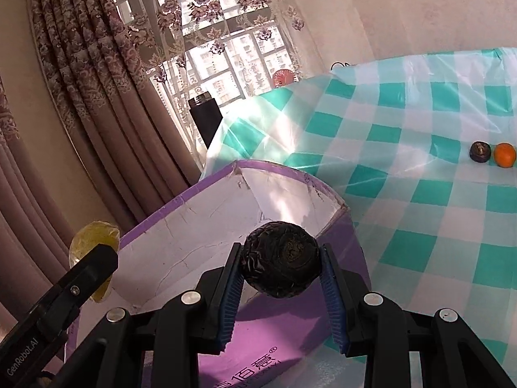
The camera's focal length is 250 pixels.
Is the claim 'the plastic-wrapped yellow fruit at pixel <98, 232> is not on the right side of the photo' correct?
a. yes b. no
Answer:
a. yes
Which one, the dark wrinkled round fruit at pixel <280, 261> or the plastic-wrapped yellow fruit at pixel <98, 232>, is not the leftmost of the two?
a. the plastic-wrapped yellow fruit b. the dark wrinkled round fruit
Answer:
b. the dark wrinkled round fruit
